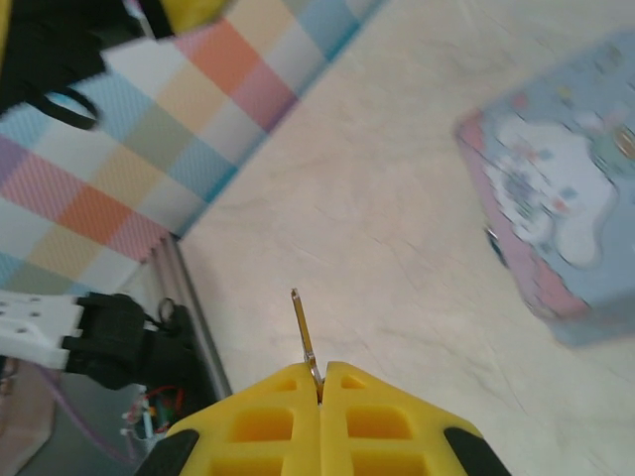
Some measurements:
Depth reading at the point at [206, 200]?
~74 cm
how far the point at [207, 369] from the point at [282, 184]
~27 cm
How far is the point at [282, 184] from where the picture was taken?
~57 cm
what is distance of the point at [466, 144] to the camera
~29 cm
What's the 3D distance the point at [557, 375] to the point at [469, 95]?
~30 cm
